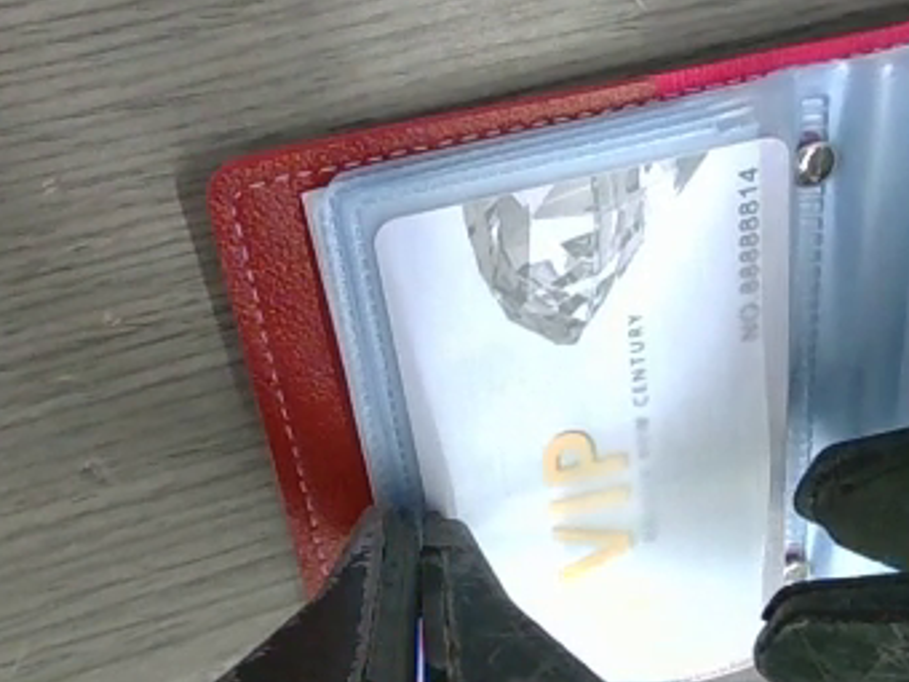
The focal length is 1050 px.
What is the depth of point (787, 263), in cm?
14.9
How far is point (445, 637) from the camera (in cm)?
9.6
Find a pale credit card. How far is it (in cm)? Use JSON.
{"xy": [586, 324], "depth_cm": 14.5}
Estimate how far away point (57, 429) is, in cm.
13.8
